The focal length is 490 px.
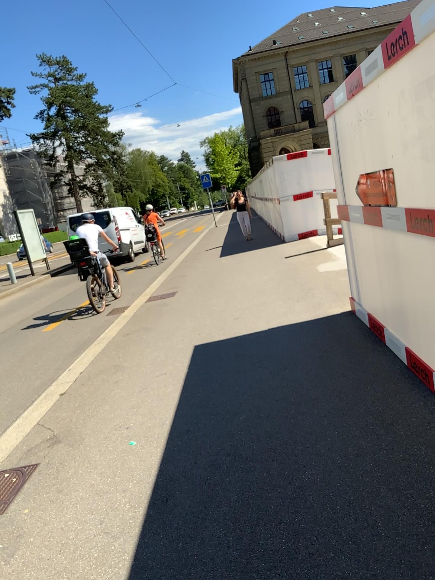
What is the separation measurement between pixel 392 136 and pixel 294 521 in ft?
7.22

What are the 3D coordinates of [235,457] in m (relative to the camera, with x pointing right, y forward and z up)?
(0.10, 2.72, -0.95)

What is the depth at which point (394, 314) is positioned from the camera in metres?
3.51

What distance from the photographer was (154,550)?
84.2 inches

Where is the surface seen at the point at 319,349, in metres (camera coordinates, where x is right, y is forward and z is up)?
(0.87, 4.19, -0.52)

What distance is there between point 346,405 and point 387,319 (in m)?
0.93

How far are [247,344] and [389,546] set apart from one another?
114 inches

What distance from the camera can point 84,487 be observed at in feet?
9.10

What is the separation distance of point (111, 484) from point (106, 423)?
937mm

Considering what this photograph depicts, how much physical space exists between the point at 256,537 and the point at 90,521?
0.88 metres

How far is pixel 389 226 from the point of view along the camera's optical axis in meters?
3.21

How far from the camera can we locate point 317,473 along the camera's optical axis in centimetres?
242

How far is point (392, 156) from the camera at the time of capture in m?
2.98

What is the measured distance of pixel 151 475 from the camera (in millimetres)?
2740

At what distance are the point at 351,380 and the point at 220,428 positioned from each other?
101 cm

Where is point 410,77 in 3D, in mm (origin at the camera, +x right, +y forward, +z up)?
(974, 2471, 1073)

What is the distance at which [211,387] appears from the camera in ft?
12.6

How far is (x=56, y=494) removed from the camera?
109 inches
